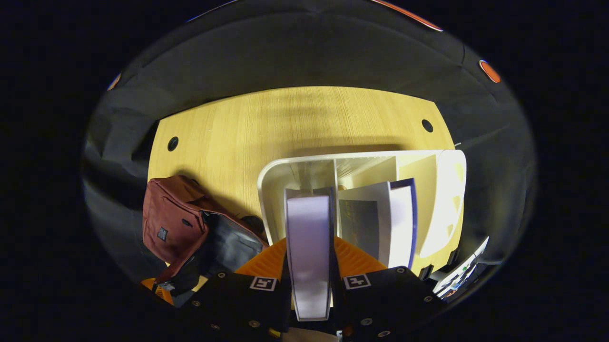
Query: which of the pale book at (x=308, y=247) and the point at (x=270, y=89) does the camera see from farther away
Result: The point at (x=270, y=89), it's more distant.
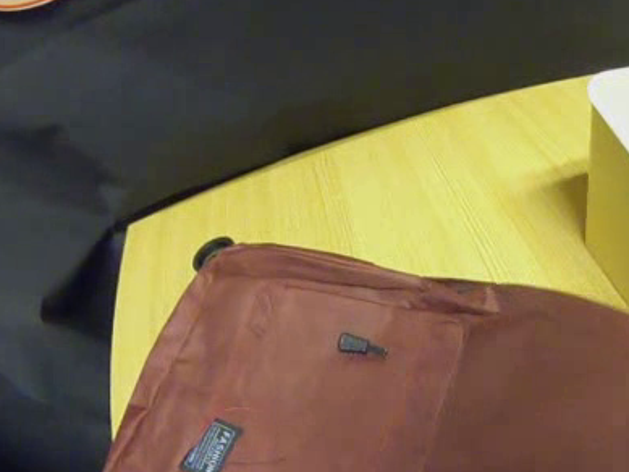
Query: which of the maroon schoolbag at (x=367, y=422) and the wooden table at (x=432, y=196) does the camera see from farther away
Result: The wooden table, it's more distant.
